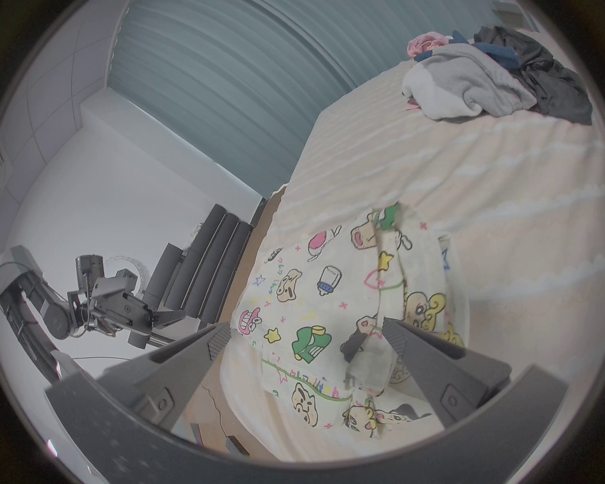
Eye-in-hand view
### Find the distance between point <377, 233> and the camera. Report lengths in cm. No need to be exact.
16 centimetres

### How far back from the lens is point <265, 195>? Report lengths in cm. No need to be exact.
218 centimetres

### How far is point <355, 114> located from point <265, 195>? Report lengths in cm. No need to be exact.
182 centimetres

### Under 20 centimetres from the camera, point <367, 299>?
yes

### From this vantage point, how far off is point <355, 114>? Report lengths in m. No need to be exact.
0.50 metres

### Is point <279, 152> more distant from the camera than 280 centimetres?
no

